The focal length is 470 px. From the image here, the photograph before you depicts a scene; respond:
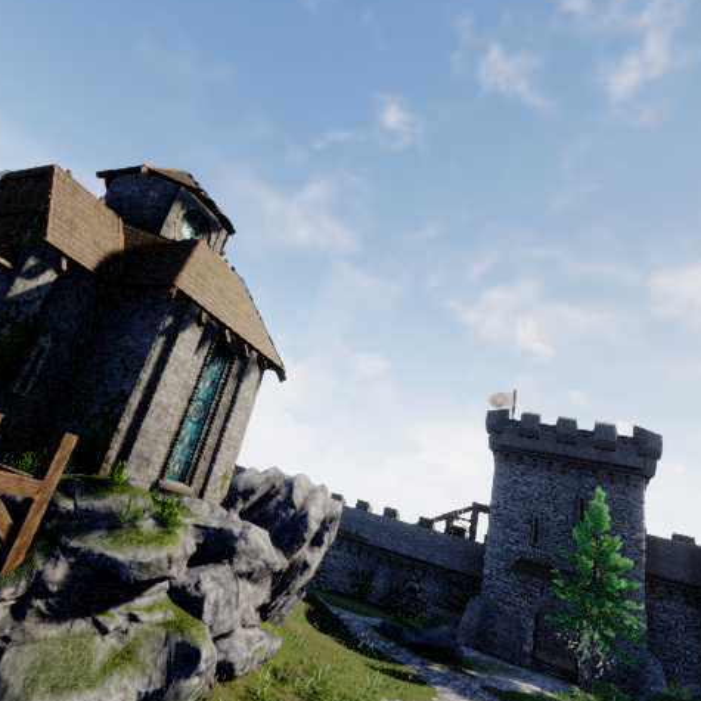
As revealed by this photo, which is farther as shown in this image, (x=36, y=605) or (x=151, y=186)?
(x=151, y=186)

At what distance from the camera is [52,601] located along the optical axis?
9.34 metres

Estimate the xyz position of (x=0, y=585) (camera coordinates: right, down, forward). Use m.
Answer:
(-6.65, 4.42, 8.77)

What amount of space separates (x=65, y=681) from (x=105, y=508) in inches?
125

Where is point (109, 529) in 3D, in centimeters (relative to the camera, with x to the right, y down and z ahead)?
(-547, 399, 1057)

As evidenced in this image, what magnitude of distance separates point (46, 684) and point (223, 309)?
10.8 m

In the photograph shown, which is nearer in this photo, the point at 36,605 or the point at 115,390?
the point at 36,605

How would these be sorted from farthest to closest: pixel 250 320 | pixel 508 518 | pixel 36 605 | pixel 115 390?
pixel 508 518, pixel 250 320, pixel 115 390, pixel 36 605

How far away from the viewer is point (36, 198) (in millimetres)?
14261

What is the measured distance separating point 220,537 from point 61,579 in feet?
16.1

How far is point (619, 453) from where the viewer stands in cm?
3730

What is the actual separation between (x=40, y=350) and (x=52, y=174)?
5883 millimetres

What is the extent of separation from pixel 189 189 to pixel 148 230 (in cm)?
281

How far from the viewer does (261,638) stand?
569 inches

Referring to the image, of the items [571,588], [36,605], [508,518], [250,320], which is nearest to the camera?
[36,605]

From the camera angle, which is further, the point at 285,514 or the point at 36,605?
the point at 285,514

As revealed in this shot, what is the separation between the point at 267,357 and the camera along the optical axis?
1846 cm

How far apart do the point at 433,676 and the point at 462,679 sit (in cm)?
185

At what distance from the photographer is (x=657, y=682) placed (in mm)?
32297

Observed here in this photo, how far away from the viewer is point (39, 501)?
941 cm

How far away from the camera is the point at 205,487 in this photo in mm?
16327

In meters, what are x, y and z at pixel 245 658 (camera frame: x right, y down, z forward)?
(-2.84, 8.04, 12.97)

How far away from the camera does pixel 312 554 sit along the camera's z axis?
18.8m
